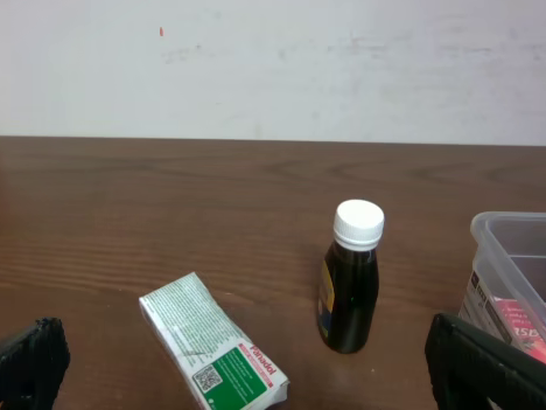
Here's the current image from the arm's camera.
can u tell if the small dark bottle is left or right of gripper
right

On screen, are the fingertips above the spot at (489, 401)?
yes

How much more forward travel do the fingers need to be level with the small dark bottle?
roughly 125 millimetres

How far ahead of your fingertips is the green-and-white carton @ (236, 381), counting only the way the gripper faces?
roughly 86 millimetres

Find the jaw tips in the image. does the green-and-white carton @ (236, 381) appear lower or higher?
lower

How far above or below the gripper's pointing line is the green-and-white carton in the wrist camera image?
down by 126 millimetres

